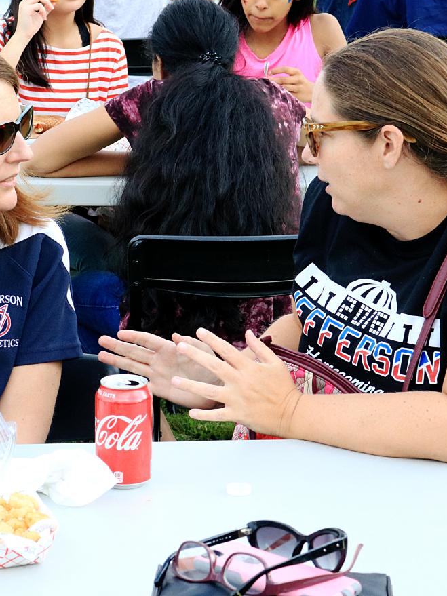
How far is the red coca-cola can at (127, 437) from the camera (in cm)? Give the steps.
Edges: (123, 373), (123, 487)
Physical size ≈ 17.6 cm
Size in pixels = 487 - 373 = 114 px
Focal length ≈ 1030 px
Depth = focal length × physical size / size in pixels = 1030 × 17.6 / 114 = 159.0 cm
